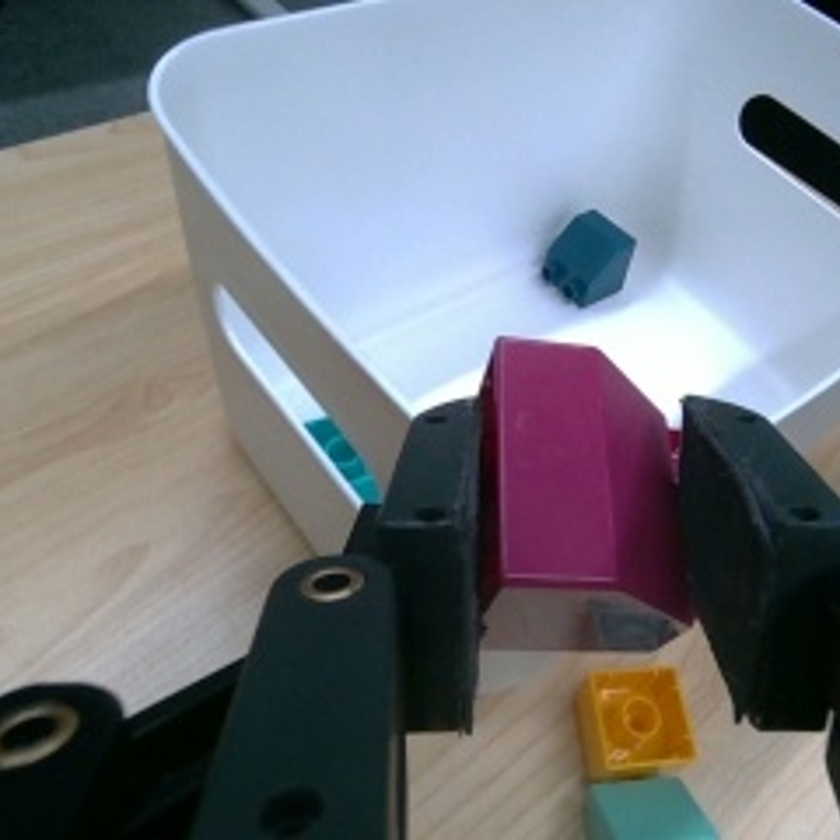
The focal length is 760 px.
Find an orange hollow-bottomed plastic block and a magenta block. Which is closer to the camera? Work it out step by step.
Orange hollow-bottomed plastic block: at (628, 705), depth ≈ 25.2 cm
Magenta block: at (582, 558), depth ≈ 8.6 cm
Comparison: 8.6 < 25.2
Closer: magenta block
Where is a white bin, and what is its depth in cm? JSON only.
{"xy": [400, 131], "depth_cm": 28.1}
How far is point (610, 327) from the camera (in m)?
0.38
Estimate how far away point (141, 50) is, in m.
1.56
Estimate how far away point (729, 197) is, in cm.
36.3
